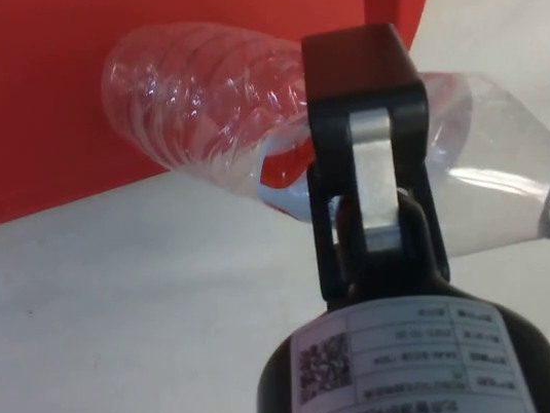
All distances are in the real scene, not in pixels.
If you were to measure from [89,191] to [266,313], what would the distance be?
208 millimetres

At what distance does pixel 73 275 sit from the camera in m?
0.454

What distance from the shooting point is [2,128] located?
37.0 centimetres

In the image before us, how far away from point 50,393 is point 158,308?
12.3cm

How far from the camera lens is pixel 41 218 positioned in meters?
0.417

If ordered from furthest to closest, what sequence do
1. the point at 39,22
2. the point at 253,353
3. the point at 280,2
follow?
the point at 253,353
the point at 280,2
the point at 39,22

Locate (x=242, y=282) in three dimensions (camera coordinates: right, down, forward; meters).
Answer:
(-0.027, 0.062, 0.509)

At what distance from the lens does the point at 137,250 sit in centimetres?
45.6

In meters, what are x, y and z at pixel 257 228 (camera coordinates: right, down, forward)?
(-0.013, 0.017, 0.477)

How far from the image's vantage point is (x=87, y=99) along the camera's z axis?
1.223ft

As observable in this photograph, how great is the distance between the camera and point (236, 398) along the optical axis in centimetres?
60.6

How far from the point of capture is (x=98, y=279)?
1.519 feet

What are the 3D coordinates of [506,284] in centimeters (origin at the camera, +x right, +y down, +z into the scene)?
(22.6, 7.6, 61.3)

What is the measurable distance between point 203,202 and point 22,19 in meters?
0.169

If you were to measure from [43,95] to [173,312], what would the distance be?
0.704 ft

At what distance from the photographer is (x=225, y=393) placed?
0.597 meters

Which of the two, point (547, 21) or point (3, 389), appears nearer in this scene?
point (547, 21)

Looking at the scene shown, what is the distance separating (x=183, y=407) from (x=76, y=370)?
0.120 m

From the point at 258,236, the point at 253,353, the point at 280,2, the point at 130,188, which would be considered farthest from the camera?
the point at 253,353

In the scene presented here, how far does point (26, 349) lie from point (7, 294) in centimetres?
6.2

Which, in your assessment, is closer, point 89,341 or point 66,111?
point 66,111

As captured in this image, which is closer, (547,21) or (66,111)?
(66,111)

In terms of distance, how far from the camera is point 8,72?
1.150ft
